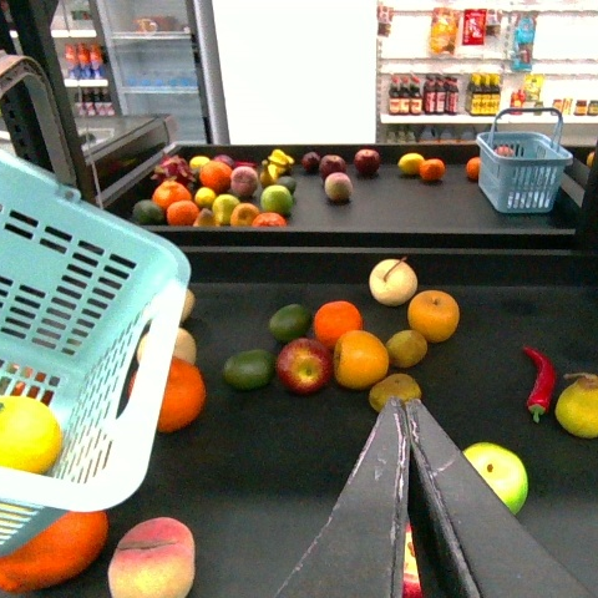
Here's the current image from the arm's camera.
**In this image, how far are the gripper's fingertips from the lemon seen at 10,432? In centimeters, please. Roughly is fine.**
44 centimeters

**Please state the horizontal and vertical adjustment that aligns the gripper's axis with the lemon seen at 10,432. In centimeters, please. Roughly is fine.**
30 centimeters left, 23 centimeters down

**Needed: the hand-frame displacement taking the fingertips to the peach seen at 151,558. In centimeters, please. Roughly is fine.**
19 centimeters left, 34 centimeters down, 19 centimeters forward

